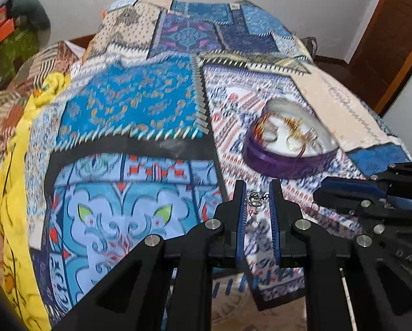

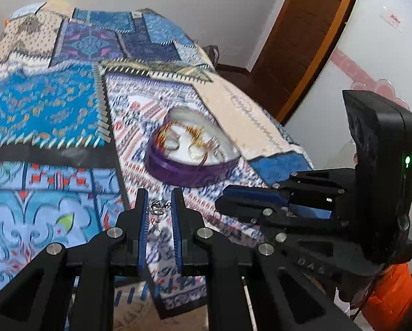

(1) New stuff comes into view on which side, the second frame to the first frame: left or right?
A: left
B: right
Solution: A
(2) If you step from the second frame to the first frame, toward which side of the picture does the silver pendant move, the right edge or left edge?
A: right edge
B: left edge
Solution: A
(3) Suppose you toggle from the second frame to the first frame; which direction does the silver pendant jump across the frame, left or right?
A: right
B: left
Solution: A
